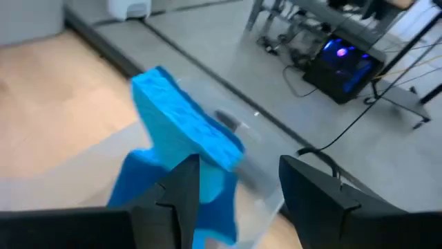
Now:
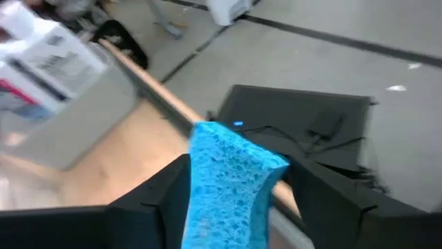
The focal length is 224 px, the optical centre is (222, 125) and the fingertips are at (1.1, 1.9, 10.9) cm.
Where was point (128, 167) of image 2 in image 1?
[50, 88]
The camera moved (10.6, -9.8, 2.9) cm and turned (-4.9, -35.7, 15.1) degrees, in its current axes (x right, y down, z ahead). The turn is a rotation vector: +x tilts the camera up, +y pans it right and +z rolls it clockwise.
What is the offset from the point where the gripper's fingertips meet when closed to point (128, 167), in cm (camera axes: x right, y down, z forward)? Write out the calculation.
Same point in image 1: (50, 88)
Lens distortion: small
Corrected for the turn = (50, 88) rotated by (4.9, 35.7, -15.1) degrees = (208, 98)
Shift in x = 208 − 128 = 80 px
Pixels from centre = 208 − 222 = -14 px
Depth = (focal length × move right − pixels from centre × move ahead) ÷ shift = (224 × 10.6 − (-14) × 2.9) ÷ 80 = (2374.4 − (-40.6)) ÷ 80 = 2415 ÷ 80 = 30.2 cm
Right of the camera = (x − centre x) × depth ÷ focal length = (128 − 222) × 30.2 ÷ 224 = -12.7 cm
Down from the camera = (y − centre y) × depth ÷ focal length = (167 − 125) × 30.2 ÷ 224 = 5.7 cm
From the fingertips = (right, down, depth) − fingertips = (-12.7, 5.7, 30.2) − (1.1, 1.9, 10.9) = (-13.8, 3.8, 19.3) cm
Between the fingers? no
